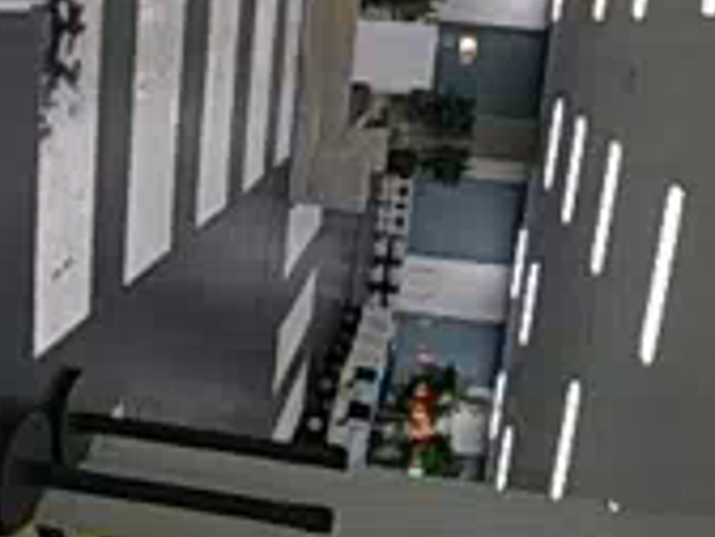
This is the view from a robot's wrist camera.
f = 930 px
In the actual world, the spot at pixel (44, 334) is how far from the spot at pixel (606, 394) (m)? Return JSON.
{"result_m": 5.95}
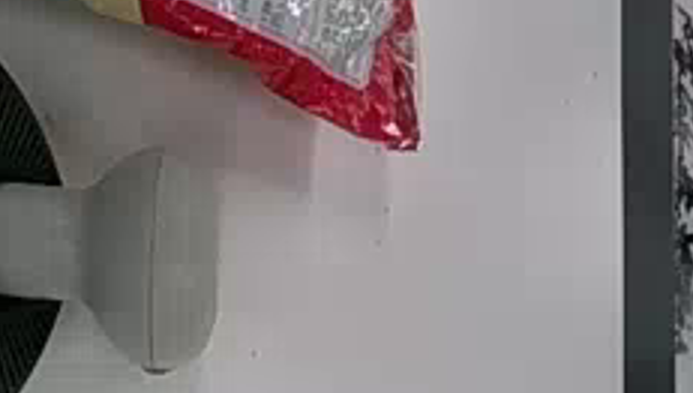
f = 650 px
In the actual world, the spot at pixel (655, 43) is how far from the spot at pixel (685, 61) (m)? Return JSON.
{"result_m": 0.20}
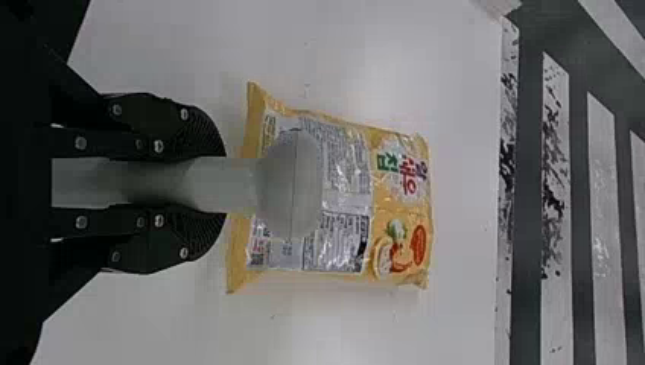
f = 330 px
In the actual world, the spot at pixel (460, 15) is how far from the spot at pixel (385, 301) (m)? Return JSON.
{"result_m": 0.49}
